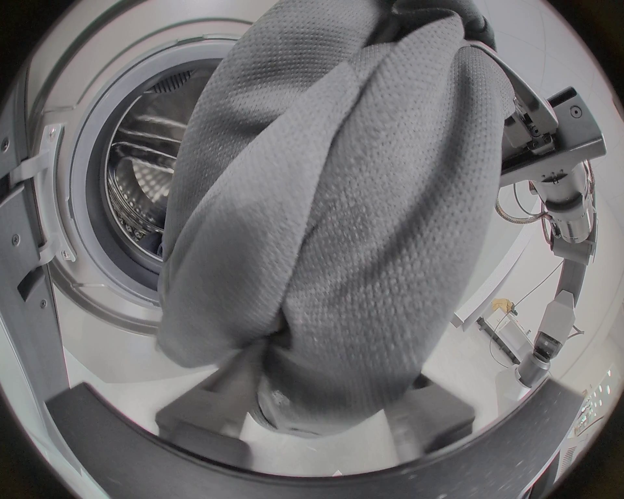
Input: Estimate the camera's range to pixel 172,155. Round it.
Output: 11 in.
